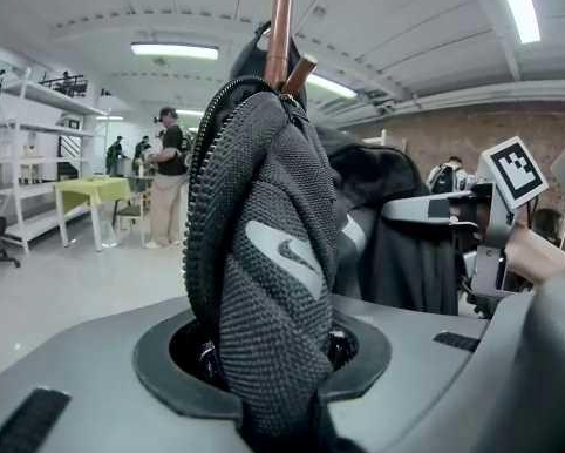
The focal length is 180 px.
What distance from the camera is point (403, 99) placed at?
2435 millimetres

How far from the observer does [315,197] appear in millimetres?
82

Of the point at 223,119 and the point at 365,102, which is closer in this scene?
the point at 223,119

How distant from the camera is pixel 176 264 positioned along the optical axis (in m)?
1.62

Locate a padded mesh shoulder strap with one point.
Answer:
(271, 254)

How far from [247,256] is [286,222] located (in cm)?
1.9

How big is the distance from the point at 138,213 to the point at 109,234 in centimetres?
65.4

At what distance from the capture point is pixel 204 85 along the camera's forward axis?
109.23 inches

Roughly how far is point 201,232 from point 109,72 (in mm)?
4533

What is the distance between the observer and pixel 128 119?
2.73 m

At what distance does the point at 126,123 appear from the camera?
273.4cm

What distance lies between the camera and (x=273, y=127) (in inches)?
2.91

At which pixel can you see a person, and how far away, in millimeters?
(164, 177), 1573 millimeters

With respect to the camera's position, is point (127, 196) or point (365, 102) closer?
point (127, 196)

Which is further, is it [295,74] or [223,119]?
[295,74]

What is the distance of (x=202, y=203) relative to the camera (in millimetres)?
57

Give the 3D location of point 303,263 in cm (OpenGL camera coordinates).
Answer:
(0.8, -1.4, -6.5)

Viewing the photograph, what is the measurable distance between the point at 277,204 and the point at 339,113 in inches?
171.91

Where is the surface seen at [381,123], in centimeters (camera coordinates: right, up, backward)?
(215.3, 206.2, -317.0)
